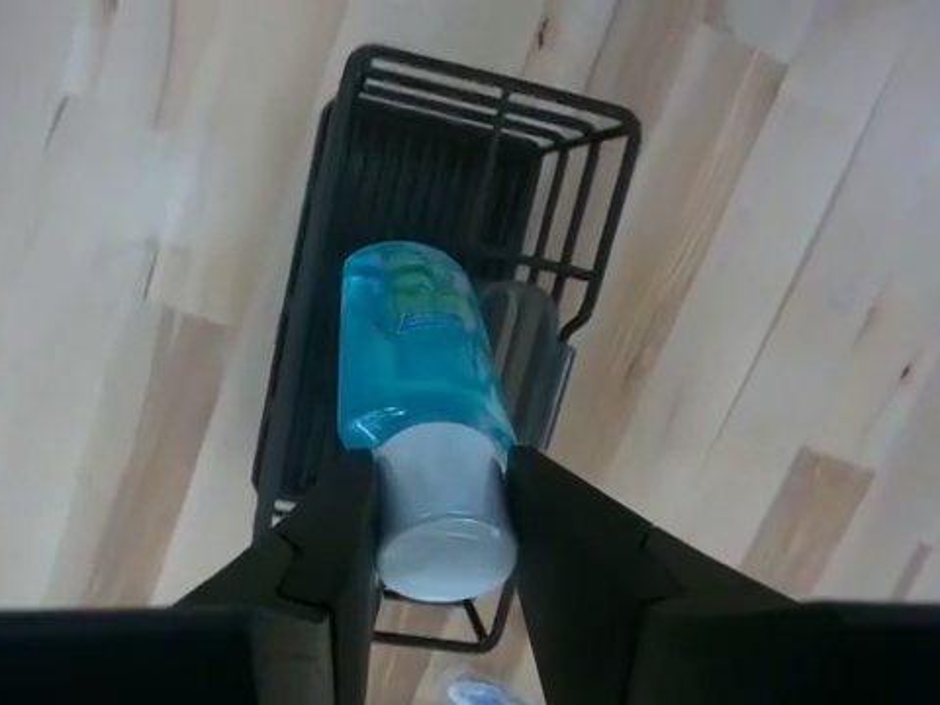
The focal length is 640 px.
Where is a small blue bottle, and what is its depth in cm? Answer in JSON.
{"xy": [420, 414], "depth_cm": 11.0}
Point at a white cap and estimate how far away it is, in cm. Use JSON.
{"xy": [447, 547], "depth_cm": 9.4}
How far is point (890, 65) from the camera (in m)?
0.26
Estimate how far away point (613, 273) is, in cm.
26.8
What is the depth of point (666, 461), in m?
0.29
